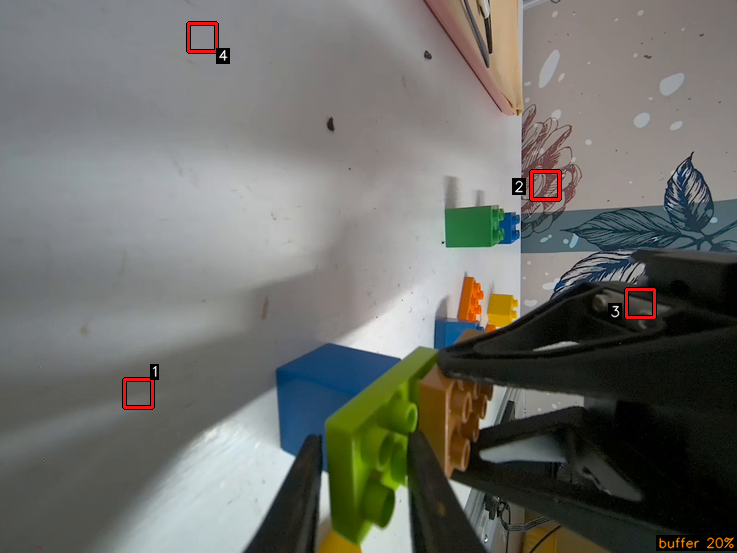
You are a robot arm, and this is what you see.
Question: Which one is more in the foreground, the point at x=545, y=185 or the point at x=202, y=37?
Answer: For the point at x=545, y=185 versus the point at x=202, y=37, closer to the camera is the point at x=202, y=37.

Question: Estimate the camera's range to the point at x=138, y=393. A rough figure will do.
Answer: The point at x=138, y=393 appears at a camera distance of 8 centimeters.

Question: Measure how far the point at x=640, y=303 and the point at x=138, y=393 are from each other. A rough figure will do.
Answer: The vector from the point at x=640, y=303 to the point at x=138, y=393 has a length of 16 centimeters.

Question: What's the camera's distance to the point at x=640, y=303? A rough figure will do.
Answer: From where the picture was taken, the point at x=640, y=303 is about 12 centimeters away.

